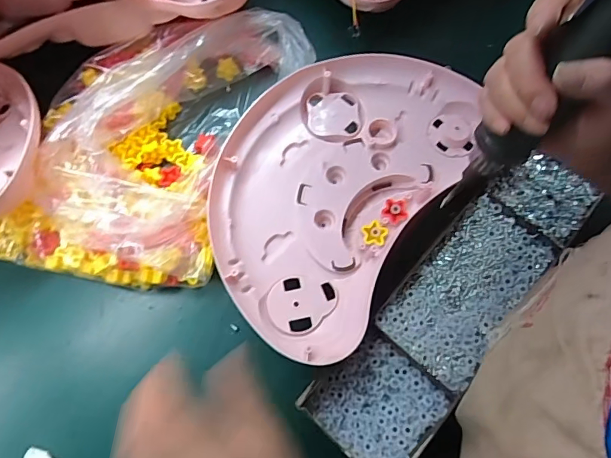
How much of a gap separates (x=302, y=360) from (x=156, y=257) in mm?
164

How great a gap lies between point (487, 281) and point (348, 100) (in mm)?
241

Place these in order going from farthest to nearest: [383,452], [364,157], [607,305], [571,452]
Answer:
[364,157] > [383,452] > [607,305] > [571,452]

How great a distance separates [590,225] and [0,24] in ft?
2.285

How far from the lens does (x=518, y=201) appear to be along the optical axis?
1.543ft

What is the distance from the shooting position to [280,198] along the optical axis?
45.9cm

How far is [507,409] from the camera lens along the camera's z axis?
0.265 meters

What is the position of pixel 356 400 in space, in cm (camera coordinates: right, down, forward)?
(4.7, 15.8, 41.8)

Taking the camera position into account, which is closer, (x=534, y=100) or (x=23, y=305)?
(x=534, y=100)

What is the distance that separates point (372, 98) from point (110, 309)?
0.353 metres

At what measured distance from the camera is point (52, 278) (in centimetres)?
44.8

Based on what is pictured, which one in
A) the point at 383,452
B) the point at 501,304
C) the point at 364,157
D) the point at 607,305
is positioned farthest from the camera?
the point at 364,157

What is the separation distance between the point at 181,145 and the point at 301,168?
138mm

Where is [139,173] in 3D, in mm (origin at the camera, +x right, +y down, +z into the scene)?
(-169, -56, 463)

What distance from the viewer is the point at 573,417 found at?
225 millimetres

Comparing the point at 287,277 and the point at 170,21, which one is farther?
the point at 170,21

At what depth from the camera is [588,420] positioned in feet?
0.720

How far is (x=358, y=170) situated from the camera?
0.474 m

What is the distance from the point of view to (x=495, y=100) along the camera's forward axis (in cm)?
30.5

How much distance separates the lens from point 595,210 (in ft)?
1.526

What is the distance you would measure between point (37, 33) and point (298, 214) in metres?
0.353

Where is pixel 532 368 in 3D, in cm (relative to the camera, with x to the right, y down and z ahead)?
(13.1, 8.0, 26.1)
